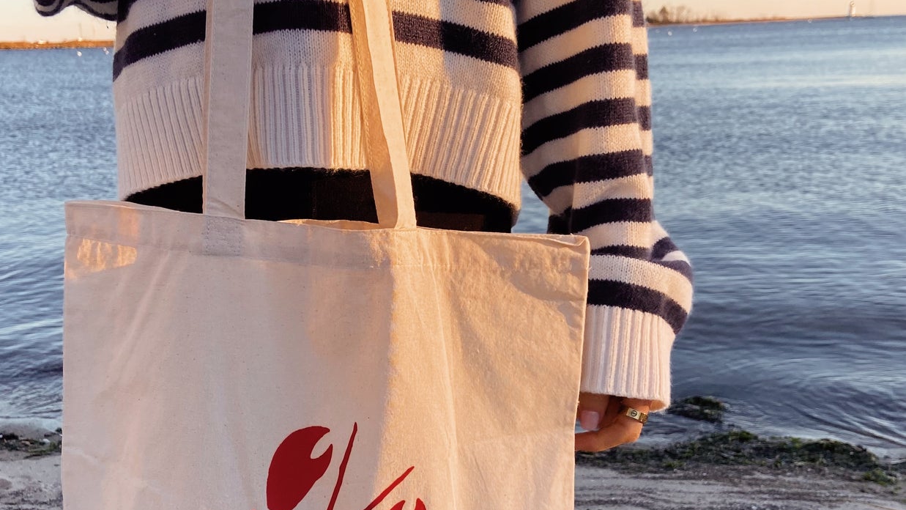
Judging by eye, point 346,92 is 930 mm from the camera.
Between the ribbed sweater hem at 320,130 and the black legging at 344,199, the distance is 67 mm.
The distance between the lens and the ribbed sweater hem at 320,130 is 930 mm.
The 3D distance between the ribbed sweater cuff at 627,355 and point 343,374 comes to 244 mm.
